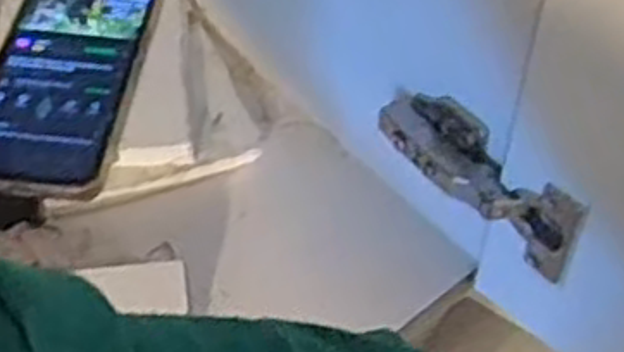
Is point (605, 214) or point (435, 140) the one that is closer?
point (605, 214)

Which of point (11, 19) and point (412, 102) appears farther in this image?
point (11, 19)

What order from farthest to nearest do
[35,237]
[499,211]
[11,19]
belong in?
[11,19] → [35,237] → [499,211]

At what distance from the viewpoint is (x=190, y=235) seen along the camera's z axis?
23.79 inches

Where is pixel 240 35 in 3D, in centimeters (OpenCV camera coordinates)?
(-4.4, -8.7, 67.8)

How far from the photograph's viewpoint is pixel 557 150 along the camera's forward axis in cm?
48.3

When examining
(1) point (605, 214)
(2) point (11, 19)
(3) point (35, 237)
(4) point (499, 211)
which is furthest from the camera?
(2) point (11, 19)

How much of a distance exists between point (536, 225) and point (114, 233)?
0.23 m

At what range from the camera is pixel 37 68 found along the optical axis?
0.63m

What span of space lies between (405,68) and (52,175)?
0.20m

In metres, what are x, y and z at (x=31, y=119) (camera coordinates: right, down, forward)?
(-0.153, -0.031, 0.607)

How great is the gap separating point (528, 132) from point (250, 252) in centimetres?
18.5

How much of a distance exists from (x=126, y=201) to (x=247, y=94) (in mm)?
103

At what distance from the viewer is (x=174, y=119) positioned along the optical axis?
624 mm

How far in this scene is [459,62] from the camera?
0.52 m

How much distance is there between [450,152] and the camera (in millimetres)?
543

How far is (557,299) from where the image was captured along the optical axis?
0.54 meters

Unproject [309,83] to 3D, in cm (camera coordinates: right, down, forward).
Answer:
(-0.2, -5.5, 64.4)

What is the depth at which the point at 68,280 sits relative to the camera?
0.863 ft

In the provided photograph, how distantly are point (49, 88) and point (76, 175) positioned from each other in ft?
0.20

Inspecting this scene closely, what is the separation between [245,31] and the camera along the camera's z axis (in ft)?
2.20

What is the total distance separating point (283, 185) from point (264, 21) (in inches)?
3.86

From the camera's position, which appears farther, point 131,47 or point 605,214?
point 131,47
